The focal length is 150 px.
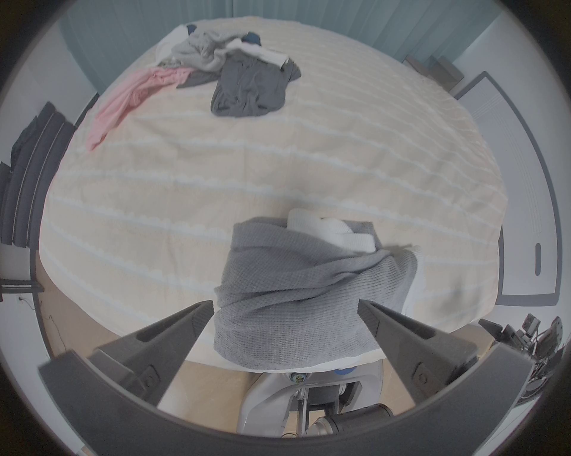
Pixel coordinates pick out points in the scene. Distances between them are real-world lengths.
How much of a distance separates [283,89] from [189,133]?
21.1 cm

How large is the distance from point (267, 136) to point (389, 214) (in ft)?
0.872

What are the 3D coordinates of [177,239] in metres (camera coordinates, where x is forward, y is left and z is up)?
(0.201, 0.157, -0.018)

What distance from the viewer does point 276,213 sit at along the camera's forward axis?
227mm

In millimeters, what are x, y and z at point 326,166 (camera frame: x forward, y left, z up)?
(252, -74, 107)

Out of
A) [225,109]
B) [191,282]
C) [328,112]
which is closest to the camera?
[191,282]

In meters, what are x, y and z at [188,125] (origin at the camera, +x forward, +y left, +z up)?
(0.234, 0.185, 0.198)

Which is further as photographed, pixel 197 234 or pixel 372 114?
pixel 372 114

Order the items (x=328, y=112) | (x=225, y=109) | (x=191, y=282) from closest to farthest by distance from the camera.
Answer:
(x=191, y=282), (x=225, y=109), (x=328, y=112)

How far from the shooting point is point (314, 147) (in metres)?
0.256

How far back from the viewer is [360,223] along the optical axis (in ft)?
0.796

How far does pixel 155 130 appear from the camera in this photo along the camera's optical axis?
0.733ft

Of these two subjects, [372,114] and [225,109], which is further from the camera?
[372,114]

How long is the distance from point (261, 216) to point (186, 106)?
0.306 meters

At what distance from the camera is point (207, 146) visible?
9.07 inches

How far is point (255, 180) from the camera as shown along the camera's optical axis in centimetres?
23.1

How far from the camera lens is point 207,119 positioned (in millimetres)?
241

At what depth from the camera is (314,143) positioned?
0.847 feet

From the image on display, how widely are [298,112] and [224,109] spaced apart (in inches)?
5.75

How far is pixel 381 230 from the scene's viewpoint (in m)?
0.247

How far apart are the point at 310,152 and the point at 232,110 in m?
0.164

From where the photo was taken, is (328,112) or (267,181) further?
(328,112)

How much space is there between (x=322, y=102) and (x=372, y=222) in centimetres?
29.0
